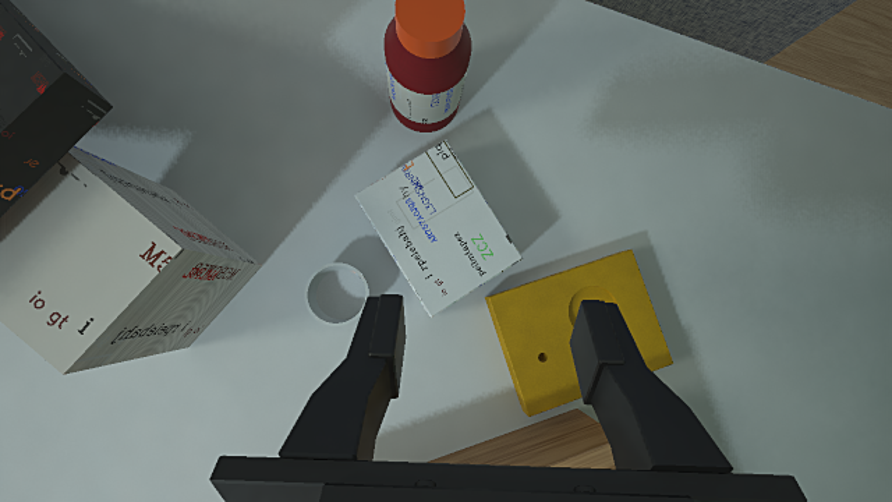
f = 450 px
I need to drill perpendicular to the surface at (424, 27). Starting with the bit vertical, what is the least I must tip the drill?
0°.
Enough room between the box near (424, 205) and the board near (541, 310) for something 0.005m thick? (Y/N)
Y.
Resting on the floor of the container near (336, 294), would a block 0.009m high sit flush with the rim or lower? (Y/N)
Y.
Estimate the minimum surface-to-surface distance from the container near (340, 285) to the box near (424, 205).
0.019m.
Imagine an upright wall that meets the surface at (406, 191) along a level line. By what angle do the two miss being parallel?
90°.
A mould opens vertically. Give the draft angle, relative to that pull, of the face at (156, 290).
0°.
